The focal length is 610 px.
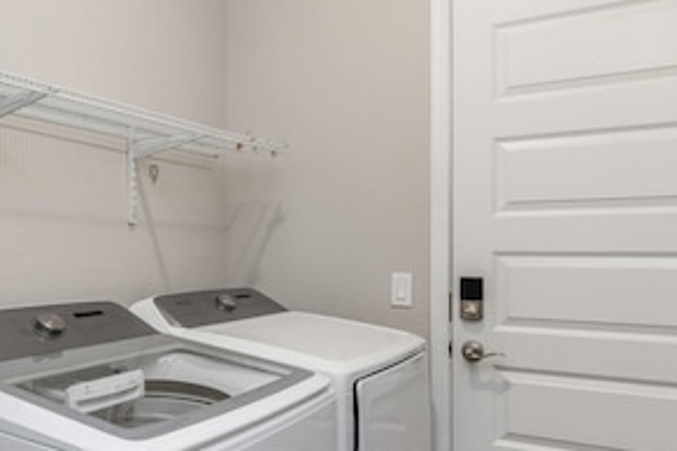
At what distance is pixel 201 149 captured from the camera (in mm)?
2256

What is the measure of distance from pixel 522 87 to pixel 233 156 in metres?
1.05

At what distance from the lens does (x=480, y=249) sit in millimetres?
2072

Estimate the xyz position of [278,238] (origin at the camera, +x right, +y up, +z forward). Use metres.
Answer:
(-0.25, -0.05, 2.35)

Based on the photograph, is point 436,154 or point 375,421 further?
point 436,154

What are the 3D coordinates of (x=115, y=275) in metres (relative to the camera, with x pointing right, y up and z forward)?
(-0.72, -0.16, 1.83)

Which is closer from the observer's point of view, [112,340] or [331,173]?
[112,340]

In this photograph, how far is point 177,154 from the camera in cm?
216

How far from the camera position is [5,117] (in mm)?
1464

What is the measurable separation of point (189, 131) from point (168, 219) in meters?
0.41

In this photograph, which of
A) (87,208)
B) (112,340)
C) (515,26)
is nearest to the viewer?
(112,340)

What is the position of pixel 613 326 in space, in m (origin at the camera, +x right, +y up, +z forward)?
(0.76, -0.30, 1.94)

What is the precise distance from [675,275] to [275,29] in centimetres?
156

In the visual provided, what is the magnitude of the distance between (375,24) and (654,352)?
4.42ft

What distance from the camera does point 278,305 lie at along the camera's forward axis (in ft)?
7.01

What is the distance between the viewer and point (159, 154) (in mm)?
2060

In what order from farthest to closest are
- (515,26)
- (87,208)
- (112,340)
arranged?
(515,26) > (87,208) > (112,340)

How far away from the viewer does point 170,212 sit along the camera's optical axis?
2.11m

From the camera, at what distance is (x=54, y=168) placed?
1631 mm

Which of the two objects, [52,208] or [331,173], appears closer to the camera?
[52,208]

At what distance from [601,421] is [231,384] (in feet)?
3.88

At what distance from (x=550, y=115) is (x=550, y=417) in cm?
91

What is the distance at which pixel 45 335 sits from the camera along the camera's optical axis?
126cm
